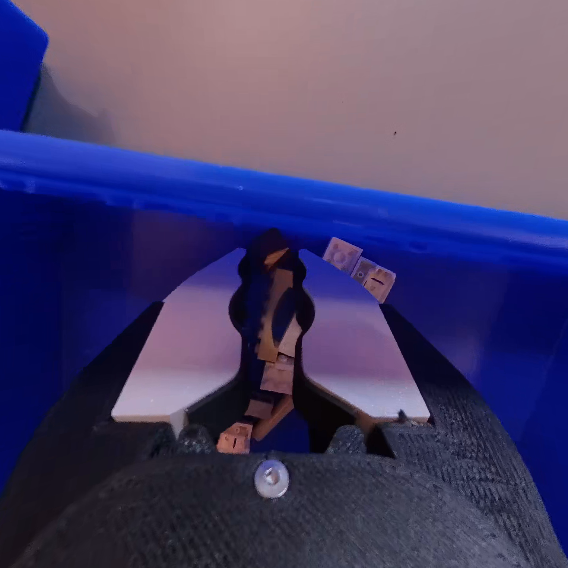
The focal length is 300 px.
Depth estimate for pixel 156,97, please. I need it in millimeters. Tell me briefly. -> About 127 mm.
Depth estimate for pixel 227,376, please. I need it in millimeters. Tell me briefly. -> Around 72 mm.
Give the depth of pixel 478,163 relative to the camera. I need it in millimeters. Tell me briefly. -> Roughly 143 mm.
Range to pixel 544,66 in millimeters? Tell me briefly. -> About 133 mm.
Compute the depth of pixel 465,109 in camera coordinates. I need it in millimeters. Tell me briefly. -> About 136 mm.
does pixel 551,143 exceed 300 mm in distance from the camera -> no
